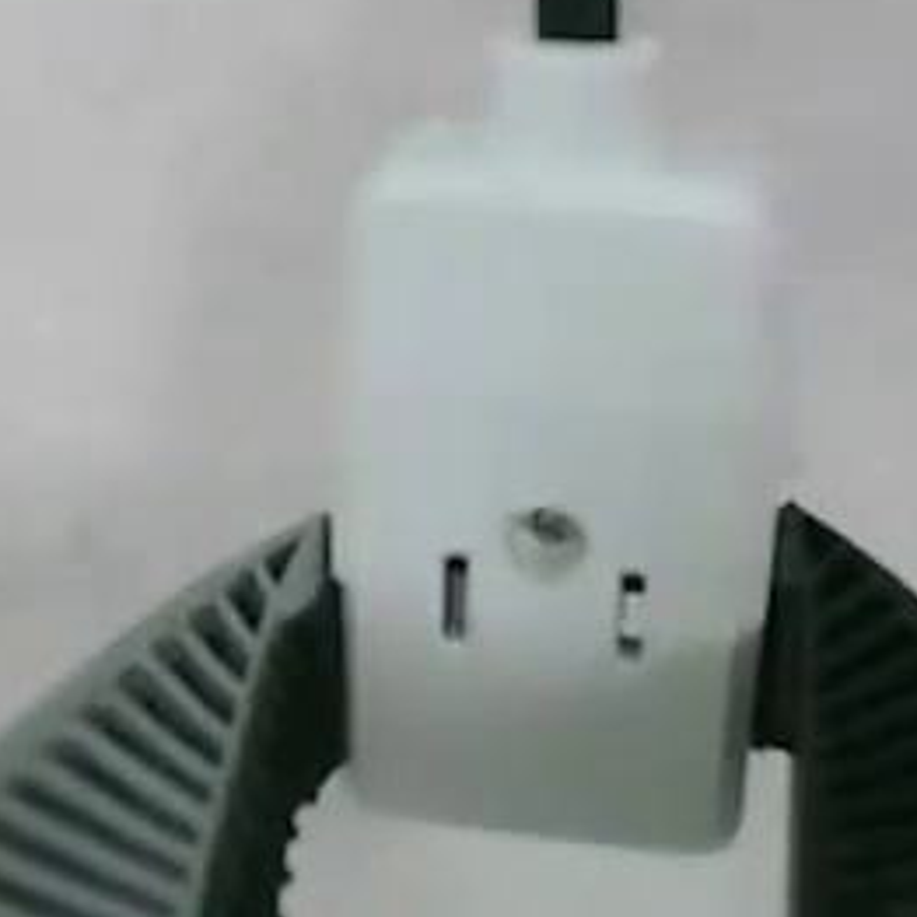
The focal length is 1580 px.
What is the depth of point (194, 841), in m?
0.090
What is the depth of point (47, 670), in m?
0.154
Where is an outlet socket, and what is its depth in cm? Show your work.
Position in the image: (554, 456)
Edges: (550, 838), (572, 44)
Size in pixels = sqrt((572 - 550)^2 + (838 - 44)^2) = 794 px
Actual size: about 5.4 cm
Distance from the camera = focal length * actual size / size in pixels = 1580 * 5.4 / 794 = 10.7 cm
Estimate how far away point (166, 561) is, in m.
0.149
